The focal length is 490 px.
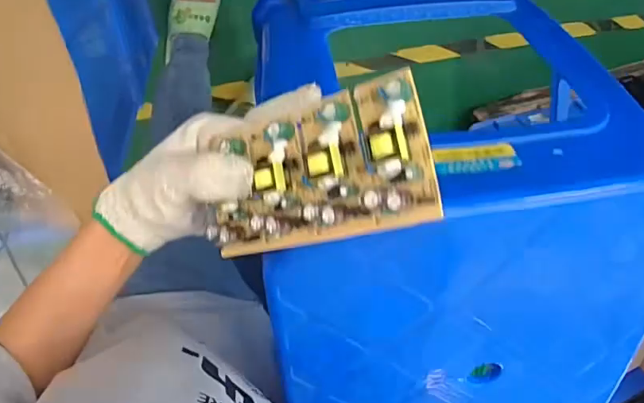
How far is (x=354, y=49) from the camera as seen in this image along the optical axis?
1.04 meters

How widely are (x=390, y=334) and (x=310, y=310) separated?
5.6 cm

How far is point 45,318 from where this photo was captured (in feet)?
0.97

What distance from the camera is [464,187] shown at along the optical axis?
26.8 centimetres

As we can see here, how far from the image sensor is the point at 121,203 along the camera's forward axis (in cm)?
29.3

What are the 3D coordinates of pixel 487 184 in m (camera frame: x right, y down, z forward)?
(0.095, -0.008, 0.269)

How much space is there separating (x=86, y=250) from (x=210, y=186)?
0.380 ft

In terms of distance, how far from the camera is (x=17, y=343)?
0.935ft

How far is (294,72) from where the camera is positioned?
0.43 meters

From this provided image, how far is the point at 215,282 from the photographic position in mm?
496

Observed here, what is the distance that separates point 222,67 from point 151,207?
70.4 centimetres

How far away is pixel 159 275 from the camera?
0.48 meters

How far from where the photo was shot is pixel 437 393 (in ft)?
1.11

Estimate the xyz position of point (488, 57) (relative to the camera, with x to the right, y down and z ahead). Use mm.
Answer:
(423, -334, 1121)

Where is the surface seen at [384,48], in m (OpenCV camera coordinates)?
(0.149, -0.332, 1.053)
